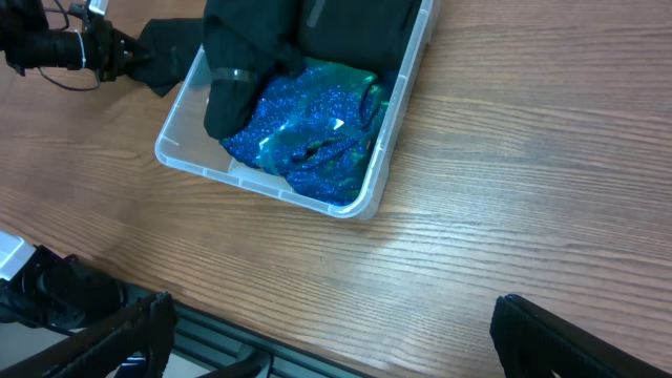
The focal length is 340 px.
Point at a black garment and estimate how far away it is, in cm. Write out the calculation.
Pixel: (248, 25)
Opposite edges: (211, 69), (302, 67)
Size in pixels = sqrt((302 - 211)^2 + (69 - 67)^2) = 91 px
Real size ≈ 11.2 cm
Distance = focal length * real size / size in pixels = 340 * 11.2 / 91 = 41.8 cm
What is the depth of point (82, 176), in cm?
63.1
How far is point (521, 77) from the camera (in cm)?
44.3
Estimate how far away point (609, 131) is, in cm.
39.4
